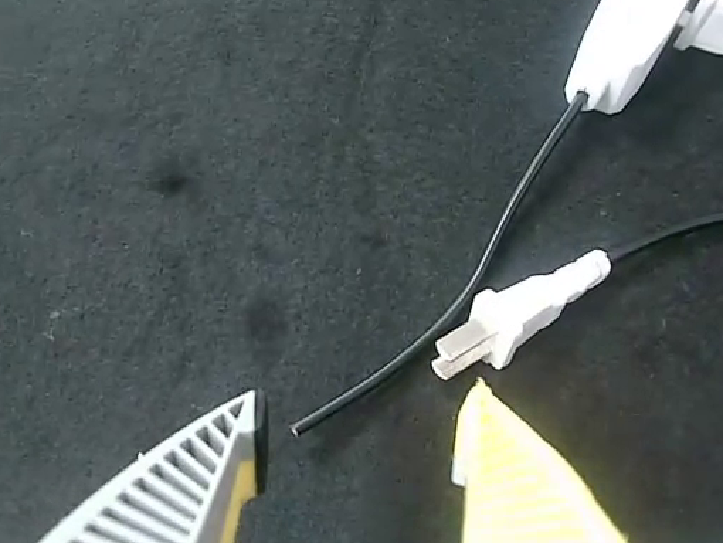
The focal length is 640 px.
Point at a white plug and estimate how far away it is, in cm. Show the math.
Pixel: (506, 316)
Edge pixels: (440, 375), (565, 265)
Size in pixels = √((565 − 440)² + (375 − 265)²) = 167 px
Actual size ≈ 4.5 cm
Distance from the camera = focal length × actual size ÷ size in pixels = 640 × 4.5 ÷ 167 = 17.2 cm
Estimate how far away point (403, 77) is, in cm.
21.9
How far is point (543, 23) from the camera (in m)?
0.218
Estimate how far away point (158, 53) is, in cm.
24.3
